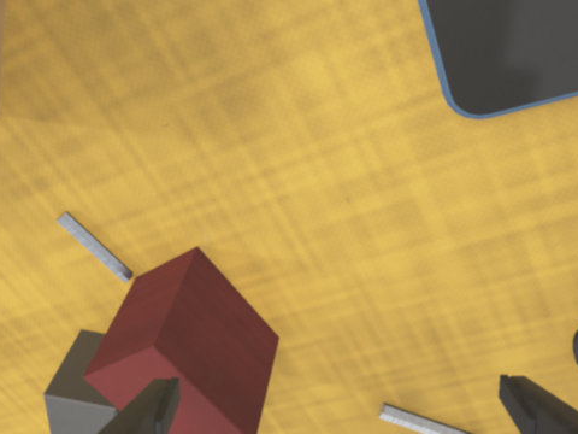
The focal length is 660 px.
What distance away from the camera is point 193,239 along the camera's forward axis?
21.3 cm

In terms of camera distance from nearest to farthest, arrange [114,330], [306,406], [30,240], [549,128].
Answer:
1. [549,128]
2. [114,330]
3. [30,240]
4. [306,406]

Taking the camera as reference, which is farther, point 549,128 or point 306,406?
point 306,406

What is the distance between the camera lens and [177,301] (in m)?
0.194

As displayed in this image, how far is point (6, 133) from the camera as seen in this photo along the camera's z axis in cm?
20.1

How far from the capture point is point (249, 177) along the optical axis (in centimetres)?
19.6

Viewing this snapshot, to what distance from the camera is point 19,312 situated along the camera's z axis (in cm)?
24.6

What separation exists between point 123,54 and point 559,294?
0.485ft

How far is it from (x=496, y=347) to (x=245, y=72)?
12.4 cm

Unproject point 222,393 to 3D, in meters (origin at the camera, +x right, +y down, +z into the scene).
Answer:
(-0.020, 0.052, 0.193)

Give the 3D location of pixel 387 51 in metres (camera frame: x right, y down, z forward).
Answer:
(0.025, -0.042, 0.167)

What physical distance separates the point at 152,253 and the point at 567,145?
0.433ft

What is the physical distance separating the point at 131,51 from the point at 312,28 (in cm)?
5.0

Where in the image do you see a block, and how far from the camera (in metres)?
(189, 344), 0.190 metres

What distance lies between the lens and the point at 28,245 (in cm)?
22.6

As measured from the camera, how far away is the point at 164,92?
0.184 m

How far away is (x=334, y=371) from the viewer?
0.238 m

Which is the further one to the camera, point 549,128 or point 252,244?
point 252,244
